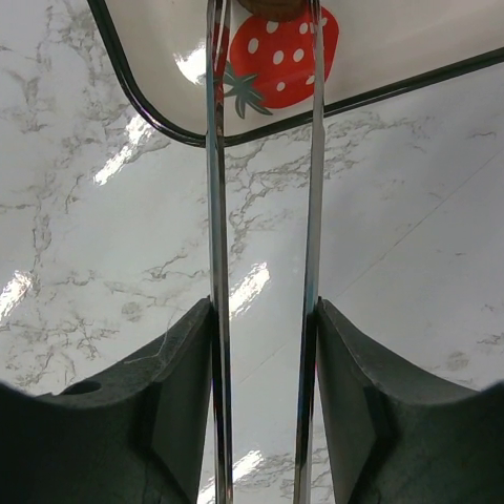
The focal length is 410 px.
how much do we shift the wrist sideways to center the fingers on the tray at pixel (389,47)
57 millimeters to the right.

Along the direction of approach, how far does the tray lie ahead of the tips?
110 millimeters.

